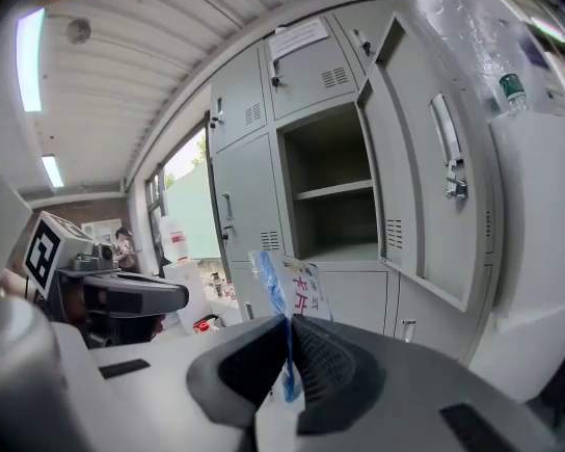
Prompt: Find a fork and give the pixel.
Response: No fork in view, so I can't say.

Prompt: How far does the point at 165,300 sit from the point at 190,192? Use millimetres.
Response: The distance is about 2307 mm.

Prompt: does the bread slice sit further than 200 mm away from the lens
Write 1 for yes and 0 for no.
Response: I can't spot any bread slice.

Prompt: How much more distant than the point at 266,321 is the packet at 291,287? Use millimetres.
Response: That's about 23 mm.

